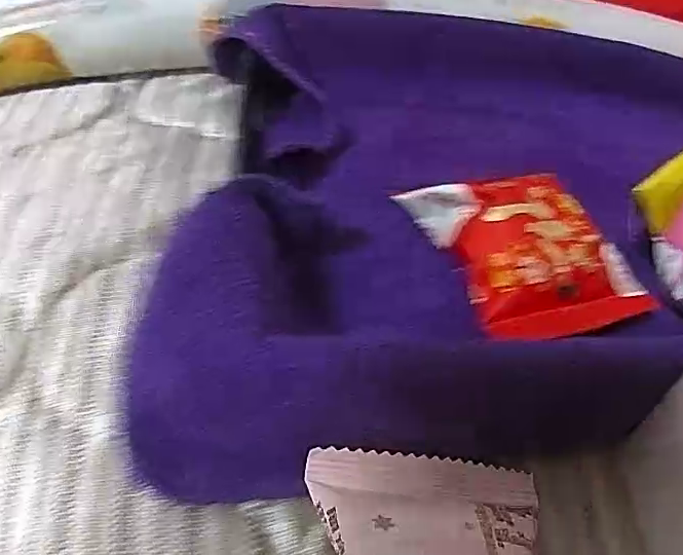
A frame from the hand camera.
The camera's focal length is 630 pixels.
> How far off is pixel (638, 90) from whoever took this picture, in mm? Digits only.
293
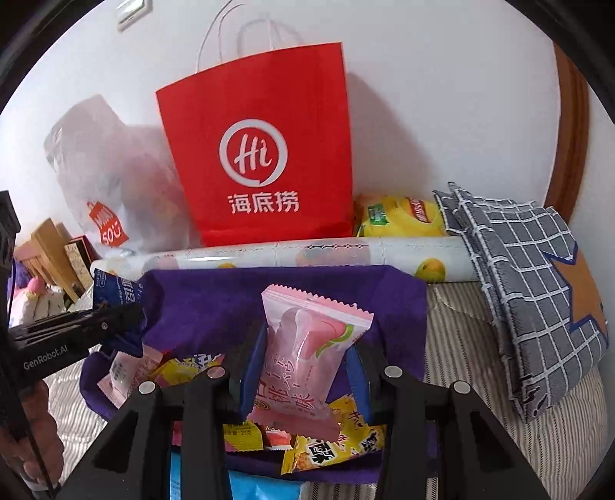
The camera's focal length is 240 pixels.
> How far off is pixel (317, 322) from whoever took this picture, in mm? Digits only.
102
